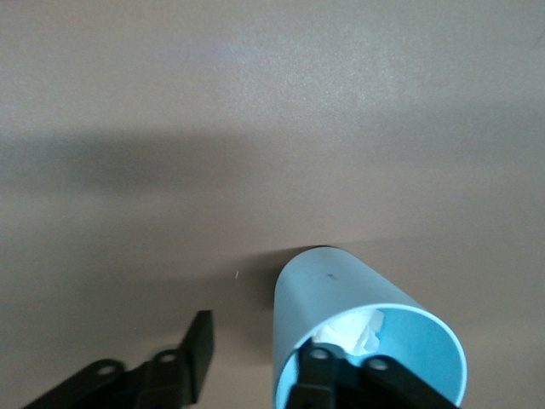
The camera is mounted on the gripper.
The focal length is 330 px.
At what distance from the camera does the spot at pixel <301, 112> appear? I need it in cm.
17.3 centimeters.
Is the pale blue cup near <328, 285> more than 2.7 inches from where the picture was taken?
Yes.
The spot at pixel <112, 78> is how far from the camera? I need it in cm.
16.0 centimeters.
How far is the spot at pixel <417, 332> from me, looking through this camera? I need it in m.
0.153 meters.
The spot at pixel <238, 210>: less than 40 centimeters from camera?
Yes.
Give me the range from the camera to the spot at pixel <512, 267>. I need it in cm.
21.1 centimeters.
